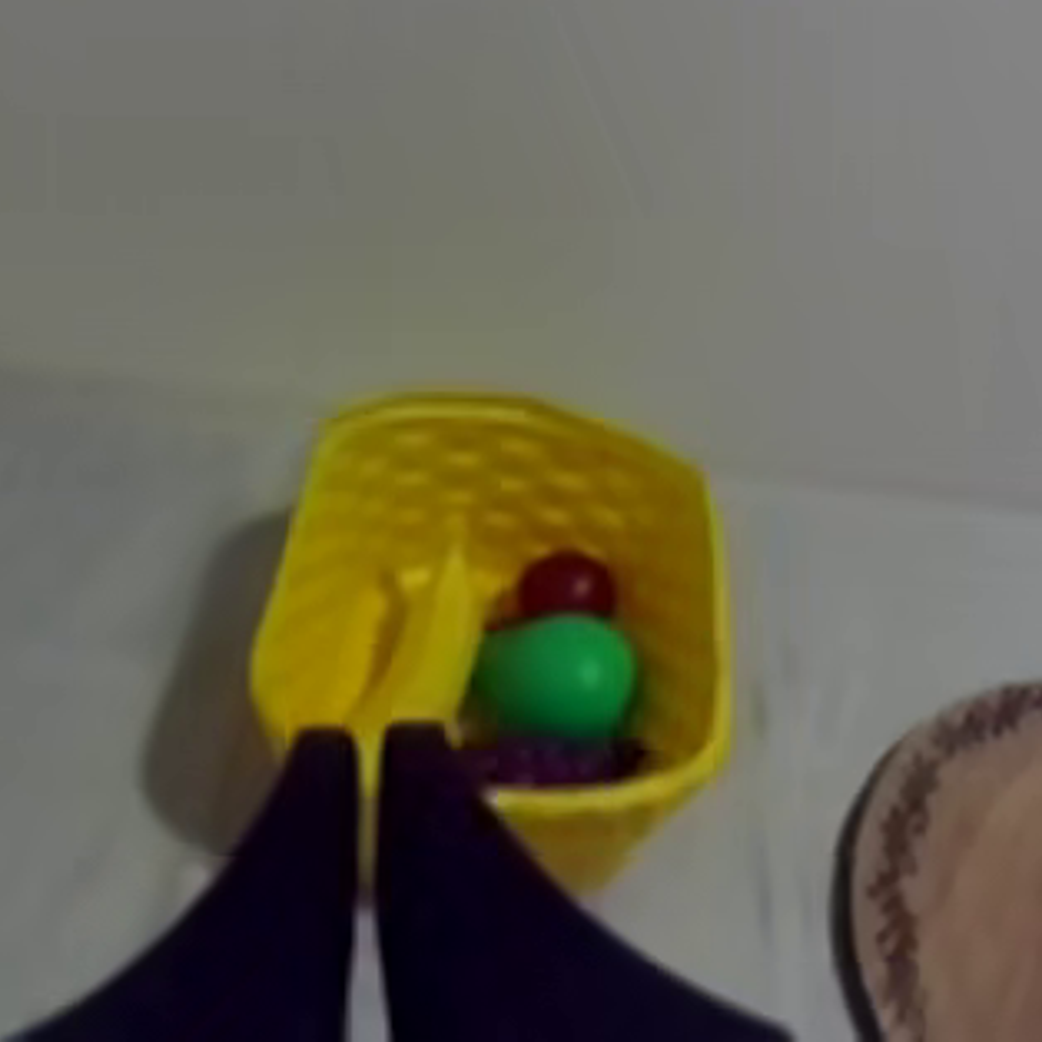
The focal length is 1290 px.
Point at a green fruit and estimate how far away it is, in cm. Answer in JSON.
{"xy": [552, 678], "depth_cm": 57.3}
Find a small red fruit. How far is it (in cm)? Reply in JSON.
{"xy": [565, 589], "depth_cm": 63.2}
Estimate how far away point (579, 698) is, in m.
0.57
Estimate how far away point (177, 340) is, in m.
0.78
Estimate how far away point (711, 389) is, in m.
0.75
